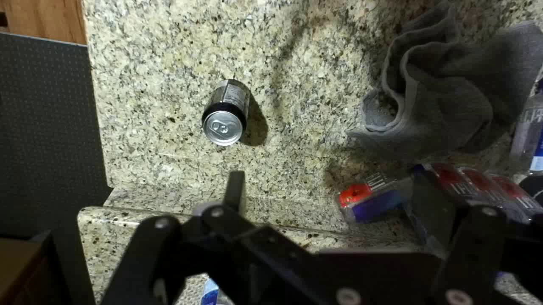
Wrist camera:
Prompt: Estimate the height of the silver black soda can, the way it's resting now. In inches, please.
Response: Roughly 4.7 inches

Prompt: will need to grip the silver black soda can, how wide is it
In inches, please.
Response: Roughly 2.4 inches

